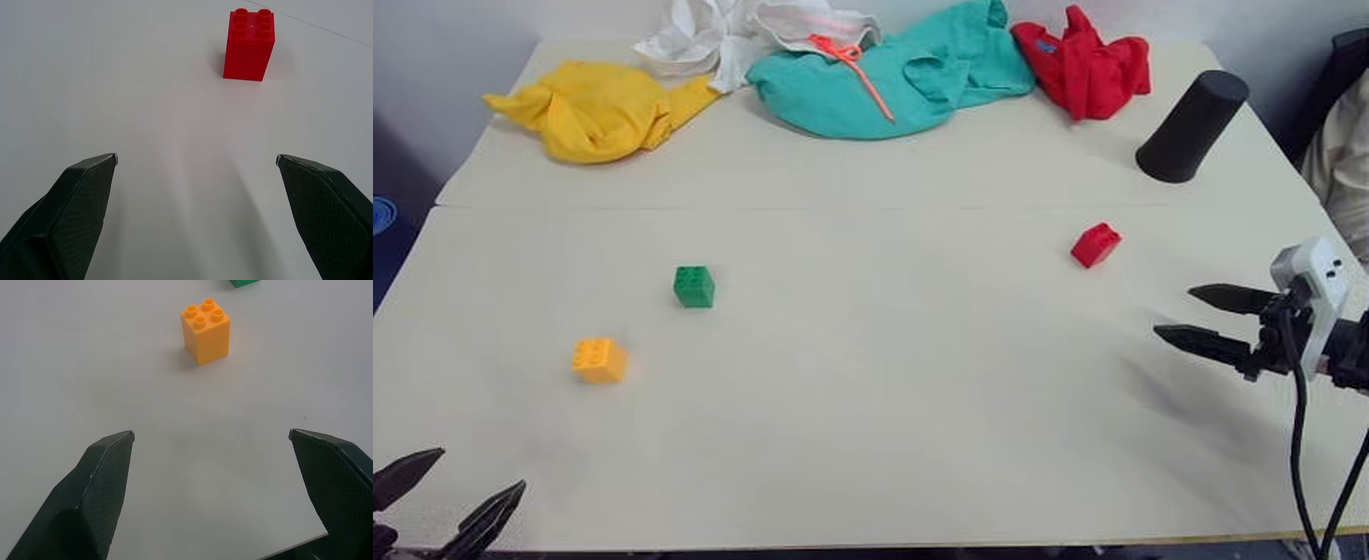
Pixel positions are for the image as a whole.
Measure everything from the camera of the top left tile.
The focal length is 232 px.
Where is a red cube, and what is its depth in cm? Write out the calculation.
Location: (250, 43)
Endpoints: (226, 41), (273, 46)
Apparent span = sqrt((273 - 226)^2 + (46 - 41)^2) = 47 px
Physical span: about 3.1 cm
Distance from the camera = focal length * physical span / apparent span = 232 * 3.1 / 47 = 15.3 cm
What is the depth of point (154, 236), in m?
0.121
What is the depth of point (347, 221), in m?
0.060
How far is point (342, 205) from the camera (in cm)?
6.2
